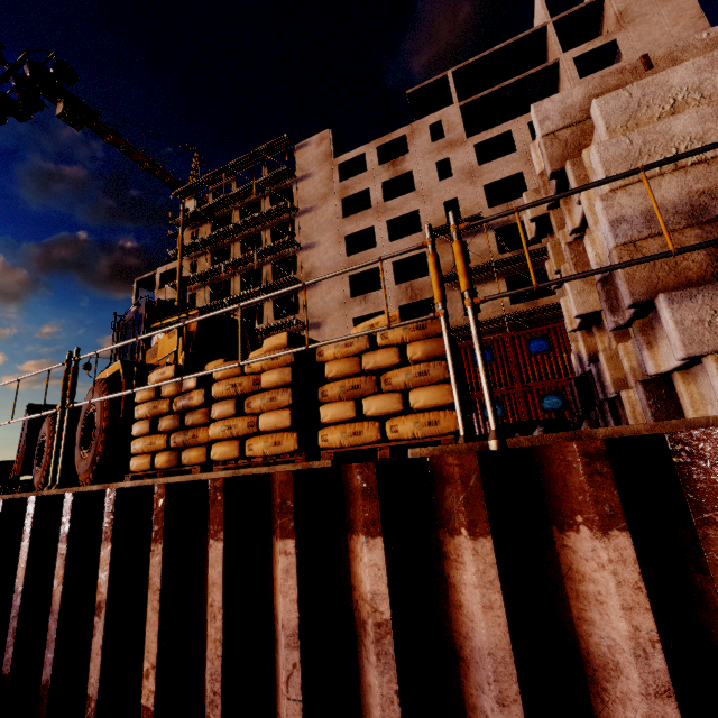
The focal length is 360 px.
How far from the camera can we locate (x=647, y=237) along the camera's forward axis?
2156mm

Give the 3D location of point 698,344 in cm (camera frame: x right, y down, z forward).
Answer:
(179, -7, 190)

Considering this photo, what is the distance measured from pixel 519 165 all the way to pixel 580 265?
94.9 ft

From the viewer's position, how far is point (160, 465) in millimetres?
3961

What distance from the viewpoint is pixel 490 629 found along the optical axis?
4.81ft

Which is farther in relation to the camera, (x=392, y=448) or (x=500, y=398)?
(x=500, y=398)

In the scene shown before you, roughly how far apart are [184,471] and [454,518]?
11.3 ft

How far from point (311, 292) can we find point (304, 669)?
31.8 m

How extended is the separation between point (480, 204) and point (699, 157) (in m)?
28.5

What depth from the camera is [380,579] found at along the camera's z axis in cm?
169

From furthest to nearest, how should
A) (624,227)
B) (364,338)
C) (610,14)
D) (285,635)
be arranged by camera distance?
(610,14) → (364,338) → (624,227) → (285,635)

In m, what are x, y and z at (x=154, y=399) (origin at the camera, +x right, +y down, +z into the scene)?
(-2.45, 0.49, 4.30)

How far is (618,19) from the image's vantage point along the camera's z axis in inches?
1040

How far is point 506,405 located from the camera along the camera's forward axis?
16.3 m

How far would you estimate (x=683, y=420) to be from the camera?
1.56m

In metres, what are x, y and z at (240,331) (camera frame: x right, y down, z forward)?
(-0.94, -0.22, 2.87)

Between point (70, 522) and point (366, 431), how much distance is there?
2.33 m

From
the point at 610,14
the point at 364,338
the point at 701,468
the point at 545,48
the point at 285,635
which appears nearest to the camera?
the point at 701,468

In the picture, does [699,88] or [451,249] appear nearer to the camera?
[699,88]

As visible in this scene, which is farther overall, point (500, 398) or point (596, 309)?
point (500, 398)

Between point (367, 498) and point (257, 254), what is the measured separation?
36.0m

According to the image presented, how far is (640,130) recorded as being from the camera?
90.5 inches

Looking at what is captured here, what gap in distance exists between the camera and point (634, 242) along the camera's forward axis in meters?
2.19
